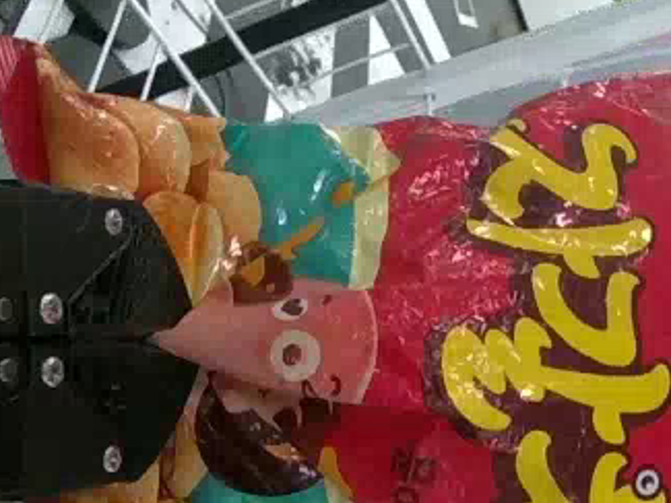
Q: Give me the direct distance from the point at (323, 384) to the point at (461, 310). I need it in m. Answer in JSON.
A: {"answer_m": 0.032}
Q: Give me the direct distance from the point at (186, 178) to the point at (440, 135). I need it in m. Answer in JSON.
A: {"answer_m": 0.064}
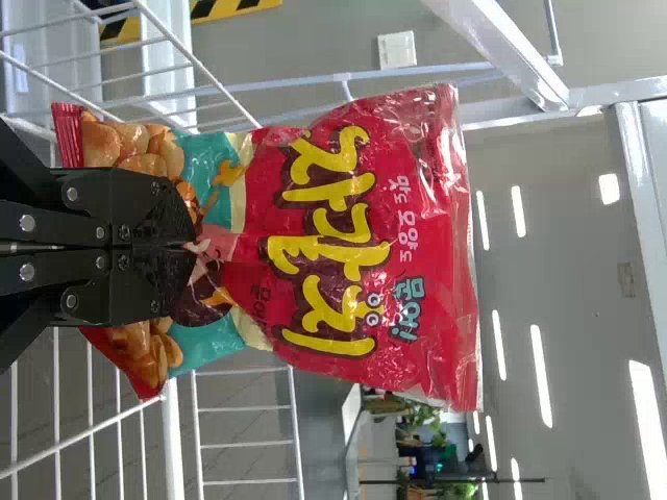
Q: Give me the direct distance from the point at (385, 66) to the point at (601, 77). I need it in m. Answer in JSON.
A: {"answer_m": 0.657}
Q: Give me the direct distance from the point at (322, 17) to the point at (492, 132). I need it in m. Answer in JSON.
A: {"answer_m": 0.708}
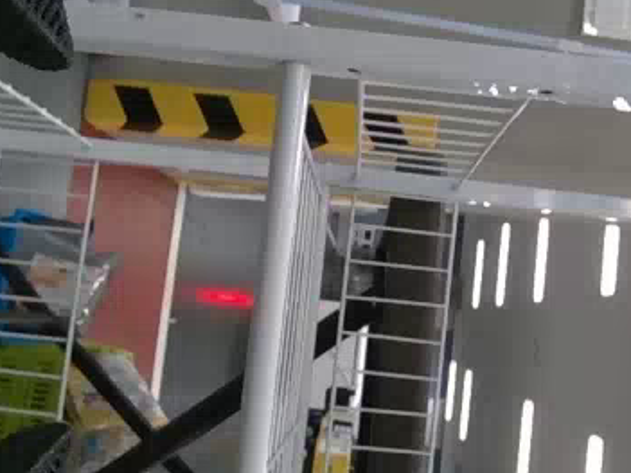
Q: Give me the direct distance from the point at (559, 72) to the point at (385, 445). I need it in m. Answer in JSON.
A: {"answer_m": 0.327}
Q: Give me the direct distance from the point at (180, 99) to the point at (277, 351). I need it in m. Answer in JSON.
A: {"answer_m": 1.422}
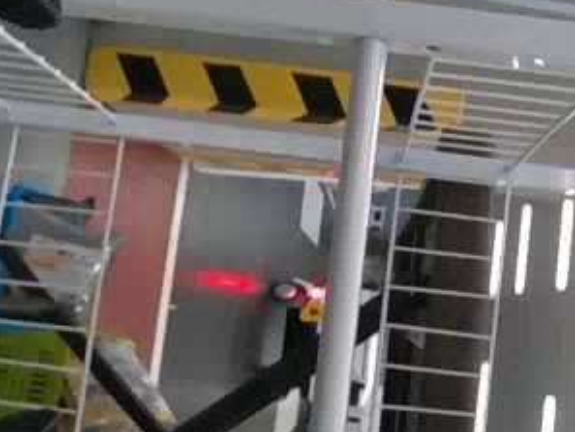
Q: Give me the direct distance from the point at (244, 66) to the point at (399, 88). I need it in m. Answer in JSON.
A: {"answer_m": 0.327}
Q: Give me the direct distance from the point at (388, 84) to the point at (430, 347). I need it in m. Answer in JSON.
A: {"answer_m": 1.111}
